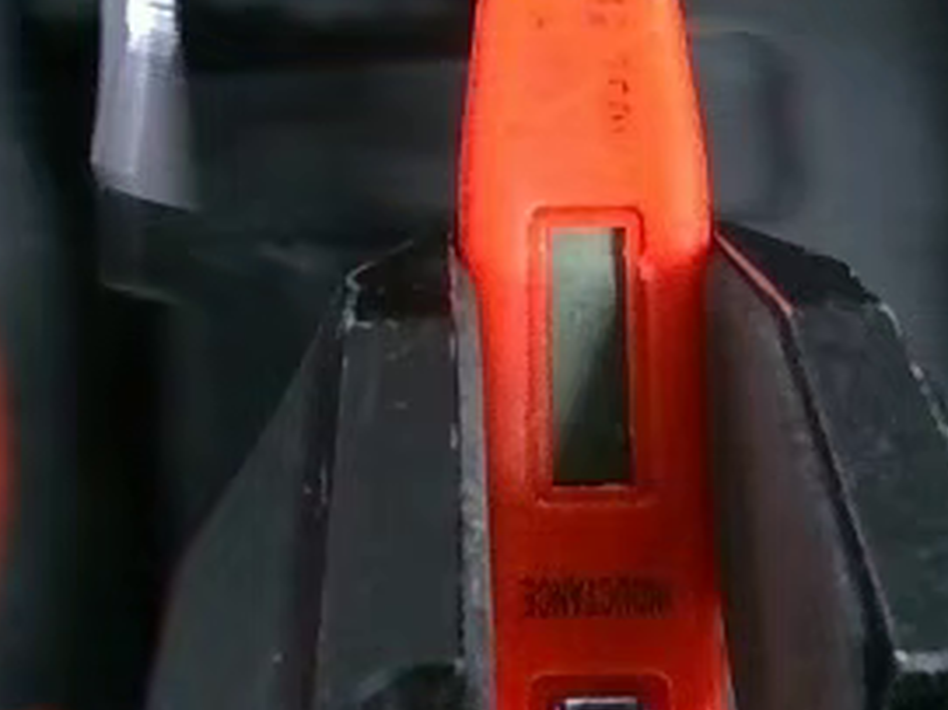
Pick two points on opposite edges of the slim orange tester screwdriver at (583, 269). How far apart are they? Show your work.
Real span ~ 1.5 cm
Edge pixels: (468, 274), (706, 265)
Apparent span = sqrt((706 - 468)**2 + (274 - 265)**2) = 238 px
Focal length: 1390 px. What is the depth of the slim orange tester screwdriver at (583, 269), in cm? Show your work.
Distance = focal length * real span / apparent span = 1390 * 1.5 / 238 = 8.8 cm
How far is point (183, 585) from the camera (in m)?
0.064
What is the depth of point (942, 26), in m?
0.139
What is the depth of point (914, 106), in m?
0.136
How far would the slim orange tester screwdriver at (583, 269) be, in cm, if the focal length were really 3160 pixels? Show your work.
Distance = focal length * real span / apparent span = 3160 * 1.5 / 238 = 19.9 cm
